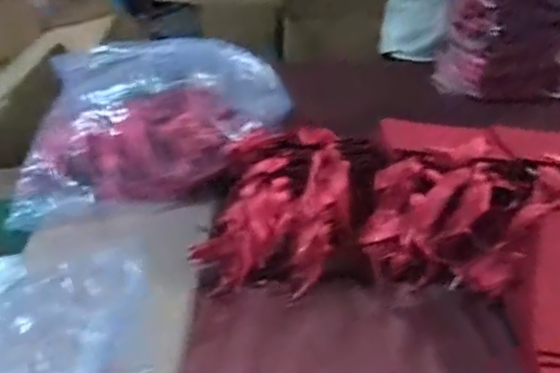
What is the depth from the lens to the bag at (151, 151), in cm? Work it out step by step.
Opposite edges: (23, 163), (292, 105)
Actual size parallel to the image plane ~ 35.7 cm
Apparent size = sqrt((292 - 23)**2 + (163 - 105)**2) = 275 px
Focal length ~ 590 px
Distance from the camera = focal length * actual size / apparent size = 590 * 35.7 / 275 = 76.6 cm
